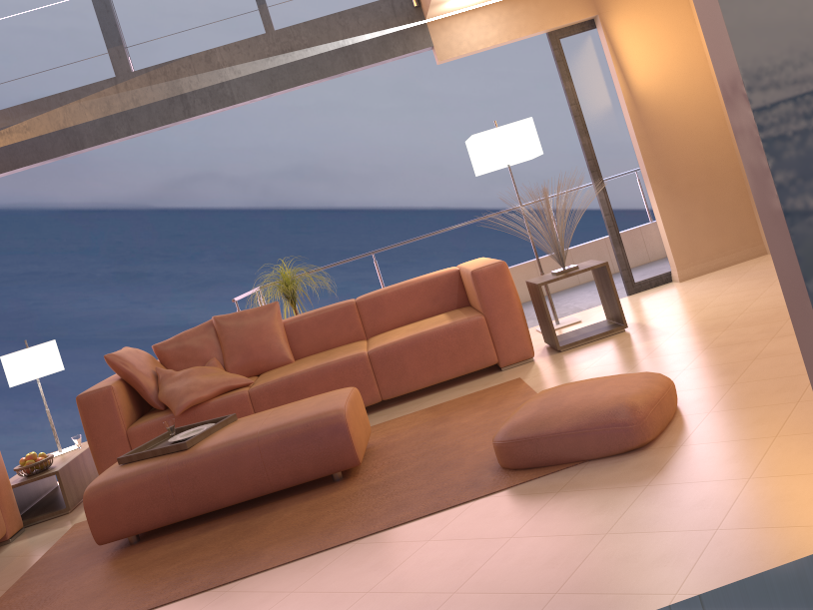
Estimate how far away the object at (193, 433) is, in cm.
444.8
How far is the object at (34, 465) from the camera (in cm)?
544.9
